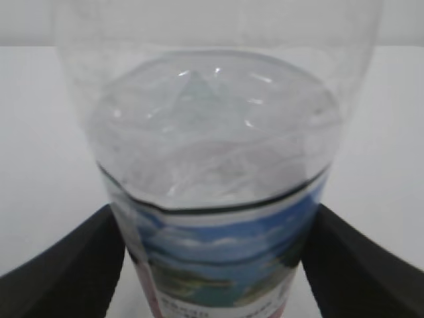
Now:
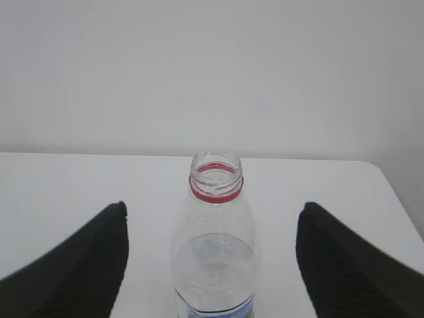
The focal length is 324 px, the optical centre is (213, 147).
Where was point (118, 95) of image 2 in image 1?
out of view
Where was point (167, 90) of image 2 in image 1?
out of view
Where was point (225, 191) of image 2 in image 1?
out of view
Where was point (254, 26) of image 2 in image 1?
out of view
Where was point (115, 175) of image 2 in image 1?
[57, 69]
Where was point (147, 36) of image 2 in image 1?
out of view
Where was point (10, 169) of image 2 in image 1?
out of view
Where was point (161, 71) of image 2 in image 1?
out of view
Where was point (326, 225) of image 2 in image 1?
on the gripper
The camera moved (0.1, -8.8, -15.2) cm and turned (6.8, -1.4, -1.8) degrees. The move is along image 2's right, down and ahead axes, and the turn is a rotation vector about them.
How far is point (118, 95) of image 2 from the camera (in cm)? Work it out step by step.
In image 1: out of view, so can't triangulate
Estimated depth ≈ 49.3 cm
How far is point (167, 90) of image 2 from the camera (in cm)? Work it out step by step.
In image 1: out of view, so can't triangulate
Estimated depth ≈ 48.4 cm
